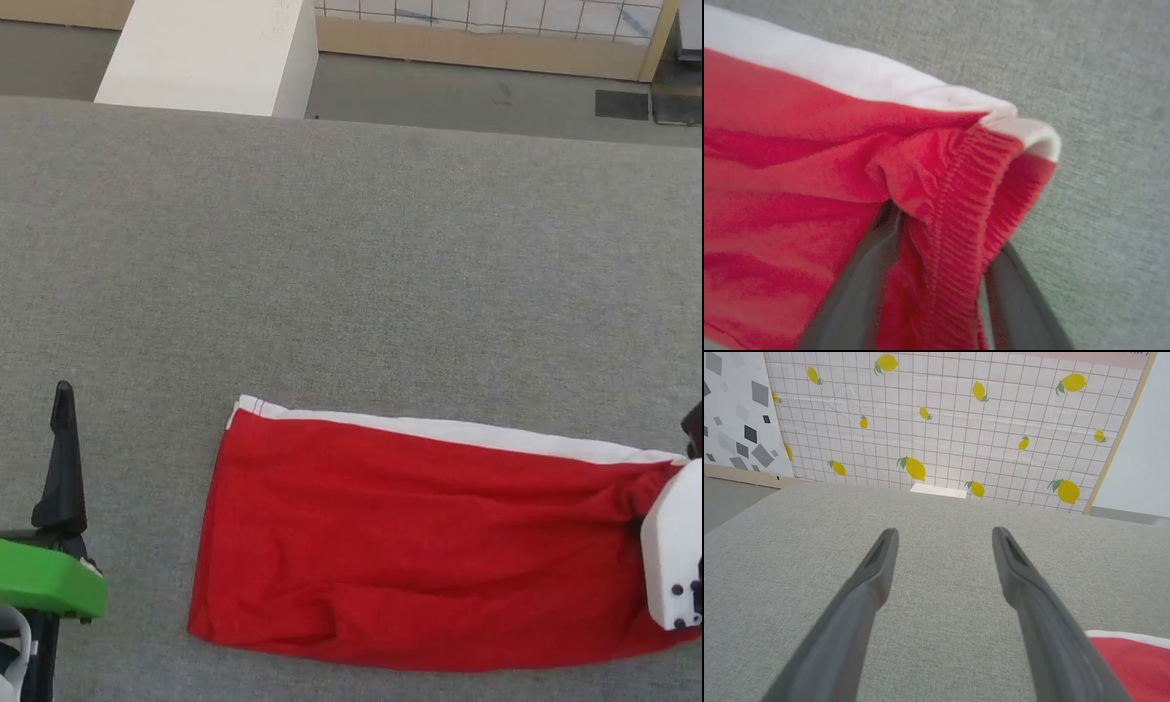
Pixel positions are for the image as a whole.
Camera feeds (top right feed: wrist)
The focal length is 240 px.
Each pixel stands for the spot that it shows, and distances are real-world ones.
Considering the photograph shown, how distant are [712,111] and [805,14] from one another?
56 mm

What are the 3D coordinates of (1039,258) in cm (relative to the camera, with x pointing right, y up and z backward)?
(4.1, -3.3, -9.7)

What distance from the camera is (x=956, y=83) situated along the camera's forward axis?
9.5 centimetres

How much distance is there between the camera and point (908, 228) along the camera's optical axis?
0.089 metres

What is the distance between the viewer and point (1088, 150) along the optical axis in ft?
0.307

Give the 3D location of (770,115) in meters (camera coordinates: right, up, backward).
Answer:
(-0.066, 0.024, -0.091)

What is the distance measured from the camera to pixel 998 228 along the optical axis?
0.264 feet

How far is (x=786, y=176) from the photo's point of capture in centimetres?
9.1

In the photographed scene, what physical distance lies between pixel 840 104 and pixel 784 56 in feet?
0.108

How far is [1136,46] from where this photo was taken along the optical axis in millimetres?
92

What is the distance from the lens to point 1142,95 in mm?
92

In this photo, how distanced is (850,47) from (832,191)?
59mm

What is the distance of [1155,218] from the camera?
0.093 m

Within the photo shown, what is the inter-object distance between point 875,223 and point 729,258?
7.4 cm
